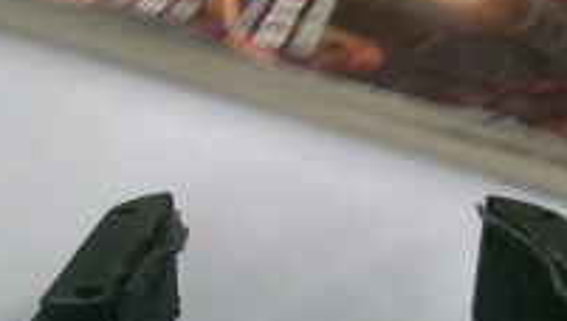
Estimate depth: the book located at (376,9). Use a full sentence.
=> The book located at (376,9) sits 17.8 cm from the camera.
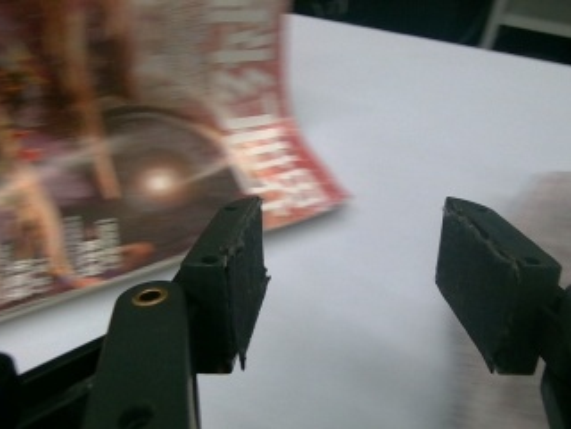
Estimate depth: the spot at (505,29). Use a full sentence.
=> The spot at (505,29) sits 163.6 cm from the camera.
